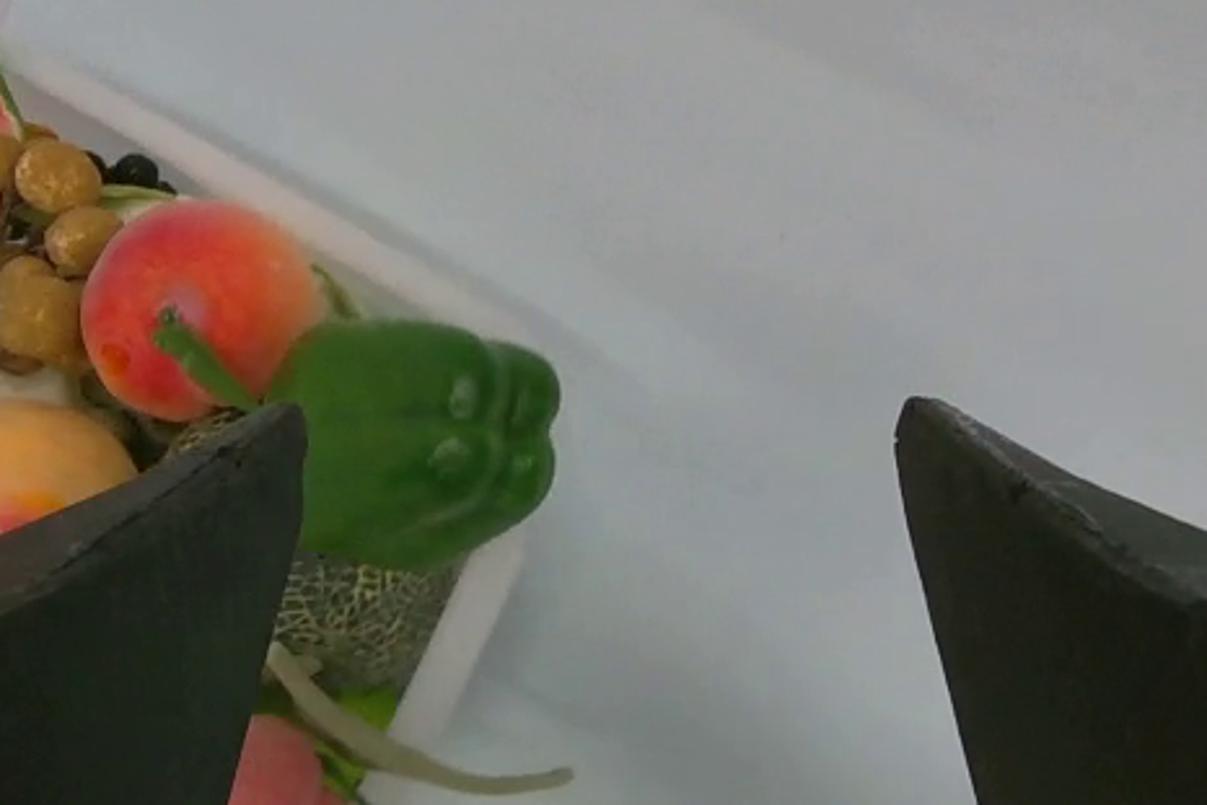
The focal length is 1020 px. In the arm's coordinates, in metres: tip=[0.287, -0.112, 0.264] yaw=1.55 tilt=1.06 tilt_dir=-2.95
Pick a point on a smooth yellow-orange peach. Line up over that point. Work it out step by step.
Smooth yellow-orange peach: pixel (1, 464)
Spot straight below the gripper: (843, 440)
Gap right in the image: about -0.219 m
Gap up in the image: about -0.006 m
Image right, in the arm's axes = (cos(yaw), sin(yaw)) = (cos(1.55), sin(1.55)) = (0.021, 1.000)
Image up, in the arm's axes = (-sin(yaw), cos(yaw)) = (-1.000, 0.021)
Move = gap right * image right + gap up * image up = -0.219 * (0.021, 1.000) + (-0.006) * (-1.000, 0.021) = (0.001, -0.219) m
Goal = tip + move = (0.287, -0.112) + (0.001, -0.219) = (0.288, -0.331) m
Distance to move = sqrt(0.001^2 + (-0.219)^2) = 0.219 m
Already lined up (within 0.02 m)? 0.219 >= 0.02, so no
